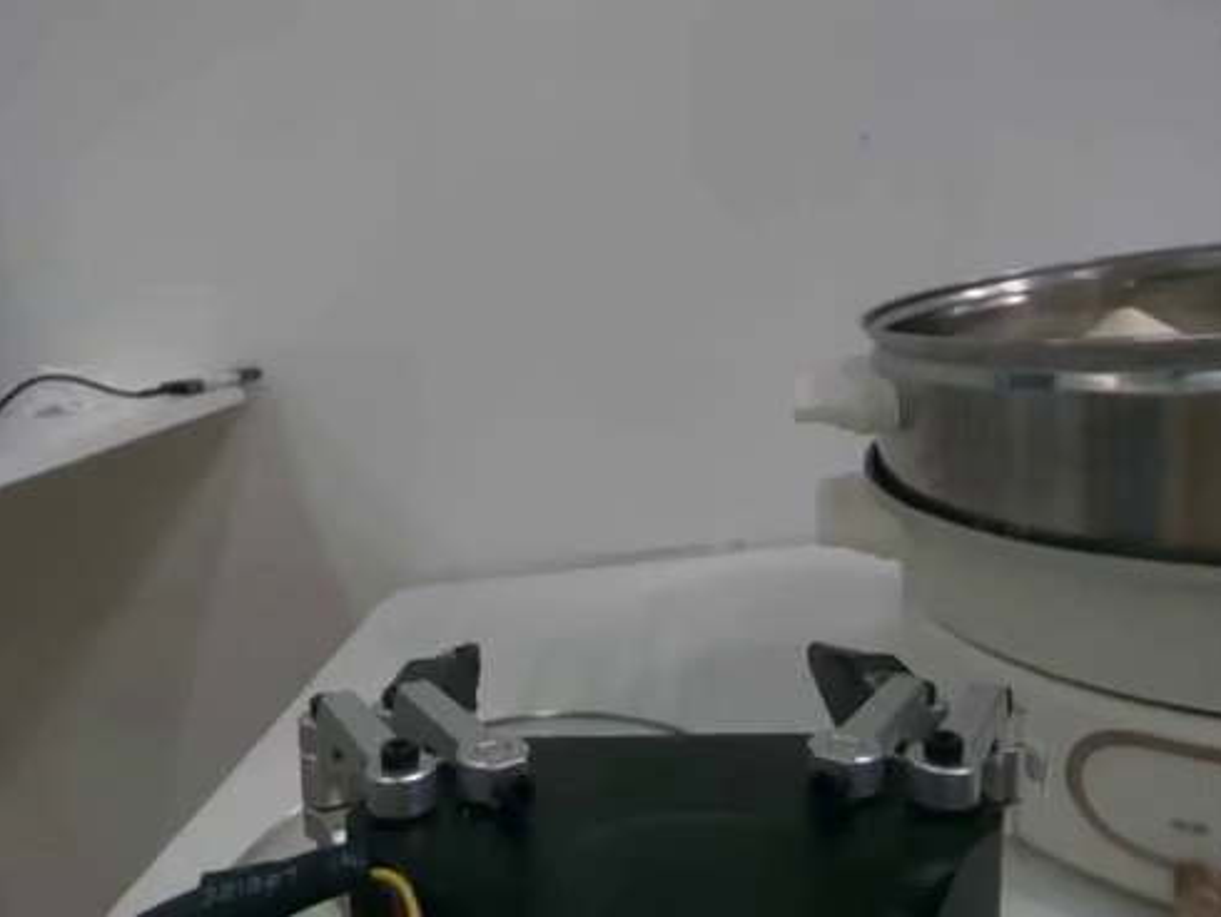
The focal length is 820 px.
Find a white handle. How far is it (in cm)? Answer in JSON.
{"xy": [848, 399], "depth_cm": 35.5}
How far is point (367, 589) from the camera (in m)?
0.76
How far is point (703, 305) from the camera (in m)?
0.66
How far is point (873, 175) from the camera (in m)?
0.62
